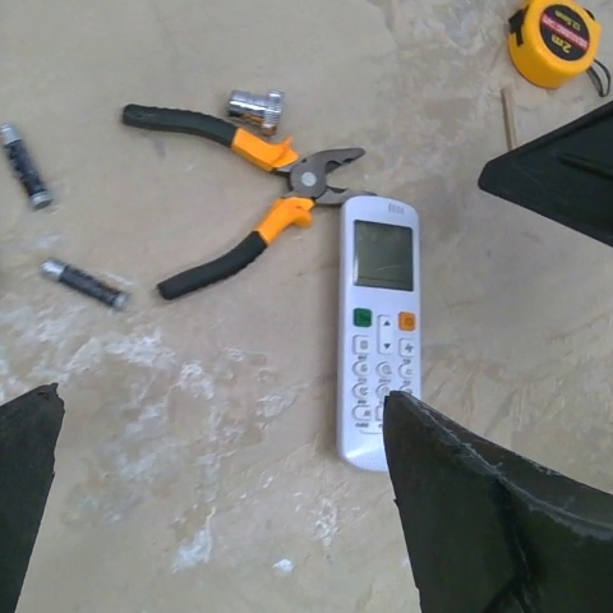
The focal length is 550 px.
Operator: From end to end, how long is the remote control, in metres? Leave out the unit.
Robot: 0.145
Operator: How far away does the yellow tape measure sit from the point where this was shot, in metres? Leave out the unit.
Robot: 0.353
Operator: Taking depth into account, what's the distance between the silver threaded fitting at (x=257, y=109) and the pliers at (x=272, y=156), in metres? Leave out the unit.
Robot: 0.026
